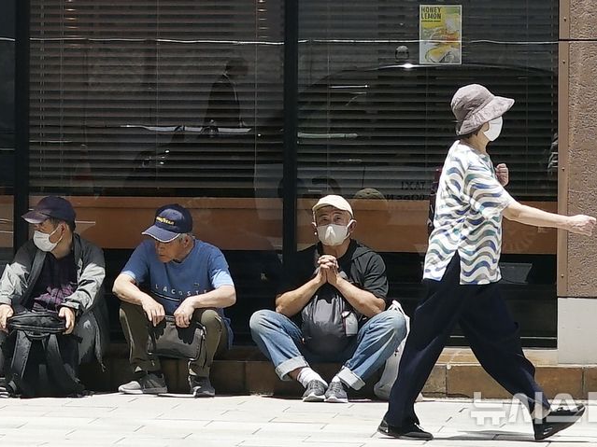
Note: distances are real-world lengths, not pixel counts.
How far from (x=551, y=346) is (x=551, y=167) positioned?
120cm

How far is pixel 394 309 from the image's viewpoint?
1705 cm

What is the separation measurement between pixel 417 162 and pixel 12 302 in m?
3.01

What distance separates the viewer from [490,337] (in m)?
14.3

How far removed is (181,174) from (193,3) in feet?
3.93

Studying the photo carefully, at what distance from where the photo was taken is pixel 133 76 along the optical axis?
19.1 metres

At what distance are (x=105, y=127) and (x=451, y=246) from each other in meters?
5.58

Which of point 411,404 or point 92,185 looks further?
point 92,185

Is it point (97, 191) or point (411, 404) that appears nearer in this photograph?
point (411, 404)

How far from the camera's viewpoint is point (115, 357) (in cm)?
1786

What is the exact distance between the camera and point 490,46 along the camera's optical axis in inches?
723

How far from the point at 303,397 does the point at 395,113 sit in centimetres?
240

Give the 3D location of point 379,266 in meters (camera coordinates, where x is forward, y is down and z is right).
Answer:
(17.28, 0.27, 0.51)

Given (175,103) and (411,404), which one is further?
(175,103)

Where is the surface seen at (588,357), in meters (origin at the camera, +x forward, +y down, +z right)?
(17.16, 0.84, 1.82)

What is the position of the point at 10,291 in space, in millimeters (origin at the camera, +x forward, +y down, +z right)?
(17437, 435, -1833)

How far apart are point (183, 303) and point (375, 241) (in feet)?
6.55

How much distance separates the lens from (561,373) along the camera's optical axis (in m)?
17.0

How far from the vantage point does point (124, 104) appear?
19202 mm

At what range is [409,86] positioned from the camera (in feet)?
60.9

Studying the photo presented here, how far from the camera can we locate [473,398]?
1717cm
